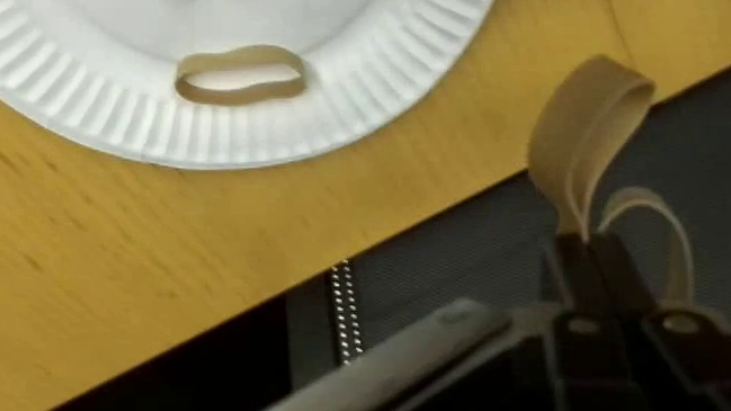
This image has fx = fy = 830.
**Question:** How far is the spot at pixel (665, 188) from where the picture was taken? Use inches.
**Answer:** Close to 16.1 in.

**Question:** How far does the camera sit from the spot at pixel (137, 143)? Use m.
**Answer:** Its depth is about 0.370 m.

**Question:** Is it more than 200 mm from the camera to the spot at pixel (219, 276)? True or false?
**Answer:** true

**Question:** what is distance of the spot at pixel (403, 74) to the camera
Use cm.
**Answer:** Around 35.9 cm.

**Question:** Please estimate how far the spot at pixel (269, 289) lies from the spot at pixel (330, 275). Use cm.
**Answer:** I'd say 3.4 cm.

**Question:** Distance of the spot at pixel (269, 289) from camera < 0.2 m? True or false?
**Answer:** false

